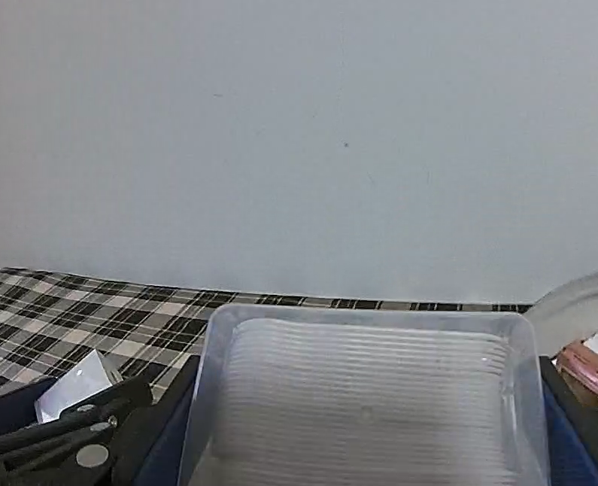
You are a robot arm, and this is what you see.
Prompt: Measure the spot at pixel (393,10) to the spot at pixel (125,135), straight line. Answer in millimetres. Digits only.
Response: 289

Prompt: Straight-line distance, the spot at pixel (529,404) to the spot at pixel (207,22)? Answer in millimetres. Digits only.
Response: 394

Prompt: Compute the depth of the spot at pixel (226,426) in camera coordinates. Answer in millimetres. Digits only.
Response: 95

